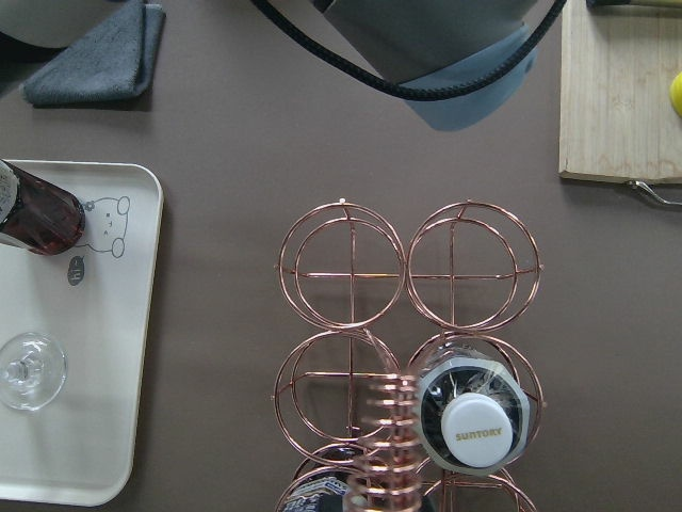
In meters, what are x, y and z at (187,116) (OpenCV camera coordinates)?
(-0.153, -0.141, 0.490)

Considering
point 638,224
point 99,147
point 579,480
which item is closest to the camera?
point 579,480

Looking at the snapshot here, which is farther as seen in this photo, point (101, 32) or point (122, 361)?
point (101, 32)

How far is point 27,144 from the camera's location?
49.2 centimetres

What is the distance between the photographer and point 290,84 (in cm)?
49.2

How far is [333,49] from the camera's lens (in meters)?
0.50

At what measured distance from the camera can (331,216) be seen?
0.47m

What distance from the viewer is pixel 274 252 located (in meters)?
0.47

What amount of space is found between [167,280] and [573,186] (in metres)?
0.39

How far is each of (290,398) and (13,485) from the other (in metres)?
0.26

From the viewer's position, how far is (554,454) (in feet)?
1.40

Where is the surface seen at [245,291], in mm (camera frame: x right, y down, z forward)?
(-89, 30, 460)

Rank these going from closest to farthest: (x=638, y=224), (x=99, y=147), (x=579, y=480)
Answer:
(x=579, y=480)
(x=638, y=224)
(x=99, y=147)

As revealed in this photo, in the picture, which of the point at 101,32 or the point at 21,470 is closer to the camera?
the point at 21,470

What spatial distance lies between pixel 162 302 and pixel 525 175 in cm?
36.0

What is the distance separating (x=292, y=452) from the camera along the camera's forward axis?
435 mm

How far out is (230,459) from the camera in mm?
436

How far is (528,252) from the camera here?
1.494 feet

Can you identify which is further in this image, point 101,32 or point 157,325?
point 101,32

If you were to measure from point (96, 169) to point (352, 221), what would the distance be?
252 mm

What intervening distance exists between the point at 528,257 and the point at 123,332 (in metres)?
0.38

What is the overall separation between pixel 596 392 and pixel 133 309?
16.60 inches

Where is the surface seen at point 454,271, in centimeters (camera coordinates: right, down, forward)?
(10.4, 1.2, 45.6)
